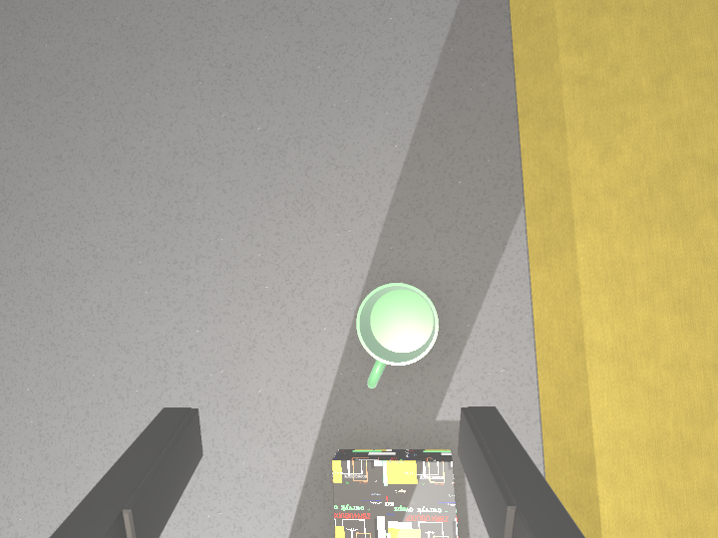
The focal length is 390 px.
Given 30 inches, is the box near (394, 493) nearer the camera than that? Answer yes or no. yes
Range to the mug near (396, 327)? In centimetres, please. 46 centimetres
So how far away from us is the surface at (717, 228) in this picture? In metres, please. 0.98 metres
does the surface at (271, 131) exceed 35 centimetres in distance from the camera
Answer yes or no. yes
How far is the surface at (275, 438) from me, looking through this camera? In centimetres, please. 48 centimetres
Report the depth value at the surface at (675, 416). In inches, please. 37 inches
